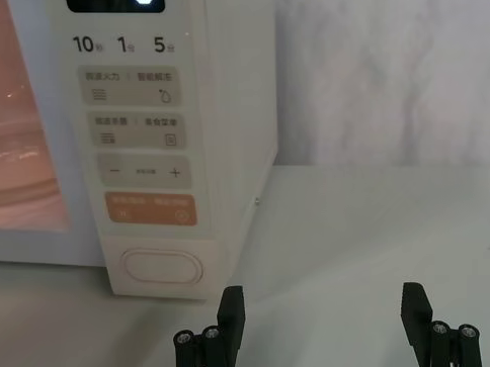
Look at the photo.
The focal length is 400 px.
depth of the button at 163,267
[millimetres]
In camera coordinates, the button at 163,267 has a depth of 273 millimetres.
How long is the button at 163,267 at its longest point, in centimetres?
Taking its longest dimension, the button at 163,267 measures about 5.7 centimetres.
